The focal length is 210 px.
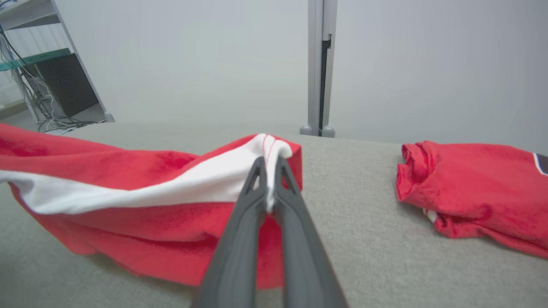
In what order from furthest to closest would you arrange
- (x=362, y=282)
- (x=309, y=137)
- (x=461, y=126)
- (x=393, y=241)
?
(x=461, y=126) → (x=309, y=137) → (x=393, y=241) → (x=362, y=282)

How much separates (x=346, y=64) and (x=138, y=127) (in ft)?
1.765

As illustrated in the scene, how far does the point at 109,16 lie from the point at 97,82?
1.093 ft

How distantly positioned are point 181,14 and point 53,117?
181.8 cm

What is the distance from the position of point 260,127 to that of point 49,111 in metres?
1.977

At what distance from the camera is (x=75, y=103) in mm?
1726

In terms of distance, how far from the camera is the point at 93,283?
17.7 cm

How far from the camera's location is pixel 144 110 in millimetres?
889

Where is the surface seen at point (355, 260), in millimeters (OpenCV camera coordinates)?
(70, 93, 175)

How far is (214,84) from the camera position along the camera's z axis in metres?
0.703

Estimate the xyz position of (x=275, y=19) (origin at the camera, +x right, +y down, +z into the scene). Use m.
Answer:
(0.005, -0.340, 0.538)

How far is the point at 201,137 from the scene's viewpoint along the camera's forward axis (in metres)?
0.405

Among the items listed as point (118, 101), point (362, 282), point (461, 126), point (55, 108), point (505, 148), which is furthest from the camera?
point (55, 108)

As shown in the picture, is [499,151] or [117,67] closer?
[499,151]

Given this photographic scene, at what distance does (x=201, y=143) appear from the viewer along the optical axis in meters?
0.378

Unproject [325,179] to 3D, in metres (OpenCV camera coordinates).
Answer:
(0.066, 0.037, 0.266)

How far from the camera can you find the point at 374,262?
17.3cm

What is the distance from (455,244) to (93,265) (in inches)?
13.15

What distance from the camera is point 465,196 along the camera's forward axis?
18.1cm

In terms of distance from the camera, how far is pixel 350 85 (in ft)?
1.874

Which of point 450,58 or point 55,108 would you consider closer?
point 450,58

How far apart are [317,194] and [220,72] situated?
56.7 centimetres

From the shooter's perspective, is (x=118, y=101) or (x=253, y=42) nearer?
(x=253, y=42)
